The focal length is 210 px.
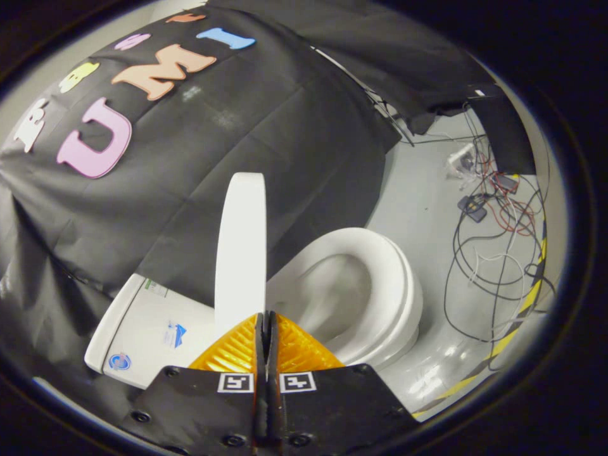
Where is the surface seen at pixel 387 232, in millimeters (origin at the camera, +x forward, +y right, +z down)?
(797, 340, 16)

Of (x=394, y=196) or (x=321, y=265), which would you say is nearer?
(x=321, y=265)

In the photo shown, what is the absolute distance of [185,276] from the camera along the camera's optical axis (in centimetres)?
60.1

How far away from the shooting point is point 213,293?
65.0cm

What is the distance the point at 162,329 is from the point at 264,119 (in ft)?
2.492

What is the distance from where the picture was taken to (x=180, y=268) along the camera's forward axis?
590 millimetres

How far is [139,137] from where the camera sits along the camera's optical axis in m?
0.447

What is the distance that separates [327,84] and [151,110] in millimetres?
707

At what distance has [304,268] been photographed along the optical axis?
1.321 feet

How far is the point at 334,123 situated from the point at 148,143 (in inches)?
27.03

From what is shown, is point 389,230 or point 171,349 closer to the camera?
point 171,349

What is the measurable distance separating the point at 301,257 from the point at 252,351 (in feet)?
1.075

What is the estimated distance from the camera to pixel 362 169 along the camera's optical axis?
2.719ft

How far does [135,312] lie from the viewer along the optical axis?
11.26 inches

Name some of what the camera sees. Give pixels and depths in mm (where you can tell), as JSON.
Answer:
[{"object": "seat", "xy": [398, 278], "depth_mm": 250}, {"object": "toilet lid", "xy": [241, 243]}, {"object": "grey floor", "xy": [417, 202], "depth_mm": 756}, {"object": "open bowl", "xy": [331, 294], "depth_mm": 379}, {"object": "white tank", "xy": [147, 330], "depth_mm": 273}, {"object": "black cloth wall", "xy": [69, 254]}]

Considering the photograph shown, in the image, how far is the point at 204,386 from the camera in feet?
0.153

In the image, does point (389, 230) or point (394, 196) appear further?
point (394, 196)

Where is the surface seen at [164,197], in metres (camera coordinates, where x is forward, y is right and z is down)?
(0.534, -0.425, -0.116)
